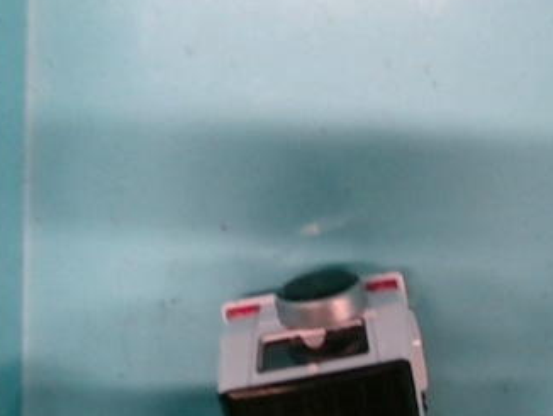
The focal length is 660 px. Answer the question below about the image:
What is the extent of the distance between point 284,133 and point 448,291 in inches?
2.60

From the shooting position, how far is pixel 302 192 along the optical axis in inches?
7.23

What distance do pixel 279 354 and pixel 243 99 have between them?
0.223ft

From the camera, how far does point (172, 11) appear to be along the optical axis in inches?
6.89

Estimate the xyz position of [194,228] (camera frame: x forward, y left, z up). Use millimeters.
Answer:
(188, 22, -6)

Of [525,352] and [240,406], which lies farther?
[525,352]

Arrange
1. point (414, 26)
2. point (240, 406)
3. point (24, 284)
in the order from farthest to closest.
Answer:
point (24, 284), point (414, 26), point (240, 406)

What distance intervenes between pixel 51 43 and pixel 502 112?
0.121 metres

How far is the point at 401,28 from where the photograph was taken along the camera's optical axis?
17.2cm

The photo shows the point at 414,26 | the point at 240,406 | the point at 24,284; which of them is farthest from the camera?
the point at 24,284

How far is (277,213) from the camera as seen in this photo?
0.186 m

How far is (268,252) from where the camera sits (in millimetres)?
188

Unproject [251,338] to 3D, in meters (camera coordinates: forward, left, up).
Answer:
(0.159, 0.006, -0.031)

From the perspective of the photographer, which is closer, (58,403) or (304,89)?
(304,89)

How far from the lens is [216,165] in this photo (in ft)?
0.602

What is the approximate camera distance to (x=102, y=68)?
18.0 centimetres

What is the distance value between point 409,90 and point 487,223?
0.144ft

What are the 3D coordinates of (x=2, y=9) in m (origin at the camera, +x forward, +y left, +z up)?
(0.168, 0.065, 0.047)

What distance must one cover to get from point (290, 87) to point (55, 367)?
10.7cm

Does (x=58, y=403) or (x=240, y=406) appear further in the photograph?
(x=58, y=403)

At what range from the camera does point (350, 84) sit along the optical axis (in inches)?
6.94

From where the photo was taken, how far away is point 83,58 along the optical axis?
17.9 centimetres

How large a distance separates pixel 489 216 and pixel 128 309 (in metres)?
0.107
